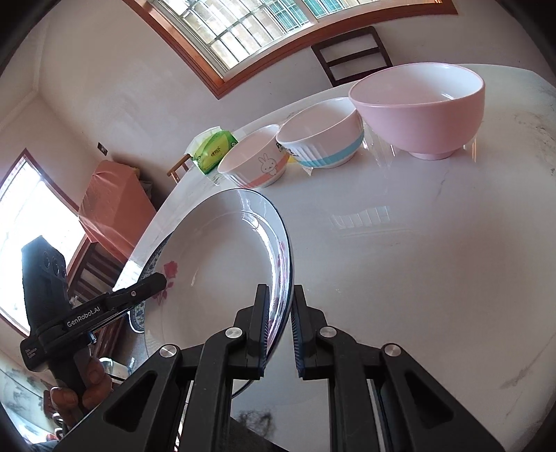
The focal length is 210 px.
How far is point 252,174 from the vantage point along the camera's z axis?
274 millimetres

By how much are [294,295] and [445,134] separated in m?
0.165

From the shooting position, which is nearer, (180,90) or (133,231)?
(180,90)

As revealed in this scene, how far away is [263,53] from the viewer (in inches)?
34.62

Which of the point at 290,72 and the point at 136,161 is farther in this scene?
the point at 136,161

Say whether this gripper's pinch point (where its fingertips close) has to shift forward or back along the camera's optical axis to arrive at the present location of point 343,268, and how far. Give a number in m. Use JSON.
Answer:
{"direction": "forward", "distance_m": 0.038}

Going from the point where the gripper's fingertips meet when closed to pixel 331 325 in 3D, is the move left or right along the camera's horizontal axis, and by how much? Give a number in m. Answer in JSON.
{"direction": "right", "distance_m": 0.039}

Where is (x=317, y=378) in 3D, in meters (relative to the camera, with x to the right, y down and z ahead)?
(0.015, 0.052, 0.065)

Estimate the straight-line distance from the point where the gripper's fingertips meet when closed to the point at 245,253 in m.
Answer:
0.053

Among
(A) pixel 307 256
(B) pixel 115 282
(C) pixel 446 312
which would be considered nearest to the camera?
(C) pixel 446 312

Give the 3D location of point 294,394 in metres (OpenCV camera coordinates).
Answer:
(0.012, 0.114, 0.123)

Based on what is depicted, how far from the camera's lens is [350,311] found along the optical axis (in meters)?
0.142

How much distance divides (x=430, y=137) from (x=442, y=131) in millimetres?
14

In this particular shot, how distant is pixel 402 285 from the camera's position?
129 mm

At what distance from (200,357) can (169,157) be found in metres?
2.094

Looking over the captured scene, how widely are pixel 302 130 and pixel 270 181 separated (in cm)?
8.8

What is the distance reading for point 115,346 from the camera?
1.663 metres

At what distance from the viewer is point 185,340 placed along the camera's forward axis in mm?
156

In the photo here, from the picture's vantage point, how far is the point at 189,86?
1.093 metres

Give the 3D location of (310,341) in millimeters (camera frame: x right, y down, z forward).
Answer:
(13, 40, 73)

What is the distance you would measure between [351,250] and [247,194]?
0.098 metres

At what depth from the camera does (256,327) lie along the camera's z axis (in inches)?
3.21

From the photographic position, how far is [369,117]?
0.157 metres

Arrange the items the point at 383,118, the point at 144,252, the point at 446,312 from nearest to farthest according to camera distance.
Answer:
the point at 446,312 → the point at 383,118 → the point at 144,252

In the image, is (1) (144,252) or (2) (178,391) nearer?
(2) (178,391)

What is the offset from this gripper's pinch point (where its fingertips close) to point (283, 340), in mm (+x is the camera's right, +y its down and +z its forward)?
(4, 47, 28)

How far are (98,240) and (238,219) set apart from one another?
2.636m
